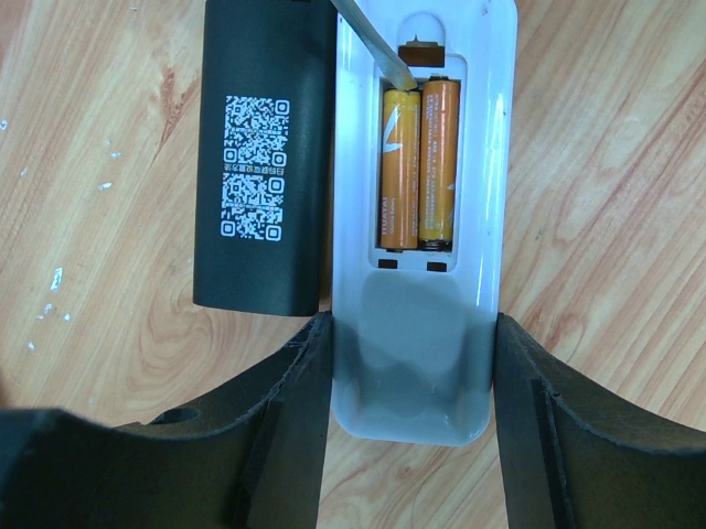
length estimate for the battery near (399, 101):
4.1 centimetres
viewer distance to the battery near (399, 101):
12.4 centimetres
